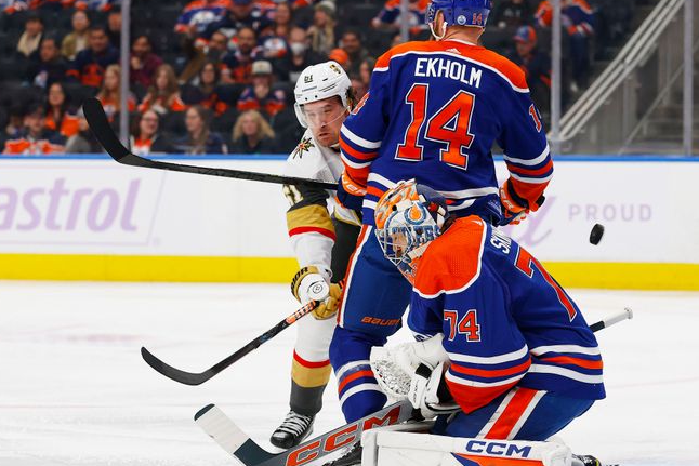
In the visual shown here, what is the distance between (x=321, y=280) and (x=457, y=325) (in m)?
1.27

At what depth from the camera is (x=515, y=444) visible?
19.7 ft

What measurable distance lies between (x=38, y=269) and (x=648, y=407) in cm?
851

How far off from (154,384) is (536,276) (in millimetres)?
4017

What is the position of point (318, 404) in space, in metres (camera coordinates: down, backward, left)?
(0.48, -7.87, 0.09)

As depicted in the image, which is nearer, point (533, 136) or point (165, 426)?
point (533, 136)

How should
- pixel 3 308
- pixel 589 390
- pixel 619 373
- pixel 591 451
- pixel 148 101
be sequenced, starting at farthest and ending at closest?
pixel 148 101 > pixel 3 308 > pixel 619 373 > pixel 591 451 > pixel 589 390

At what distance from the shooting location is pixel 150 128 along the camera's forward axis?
57.5ft

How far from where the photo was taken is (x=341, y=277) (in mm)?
7594

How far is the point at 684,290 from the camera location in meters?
16.0

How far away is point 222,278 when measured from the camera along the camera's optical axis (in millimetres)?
16993

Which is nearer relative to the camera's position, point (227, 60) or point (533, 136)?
point (533, 136)

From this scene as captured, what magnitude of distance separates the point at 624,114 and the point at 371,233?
379 inches

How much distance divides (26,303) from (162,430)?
6611mm

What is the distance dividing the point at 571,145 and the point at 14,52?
4162mm

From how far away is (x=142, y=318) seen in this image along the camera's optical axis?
44.6 feet

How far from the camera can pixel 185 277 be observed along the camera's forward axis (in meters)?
17.0

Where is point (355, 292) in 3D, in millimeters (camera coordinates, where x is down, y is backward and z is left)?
(144, -6831, -14)

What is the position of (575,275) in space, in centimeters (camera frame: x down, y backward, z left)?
(24, -1616, -129)

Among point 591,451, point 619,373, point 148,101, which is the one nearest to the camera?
point 591,451

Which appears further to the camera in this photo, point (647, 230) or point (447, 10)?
point (647, 230)

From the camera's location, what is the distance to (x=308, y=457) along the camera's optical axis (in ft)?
21.7

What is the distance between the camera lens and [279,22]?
710 inches
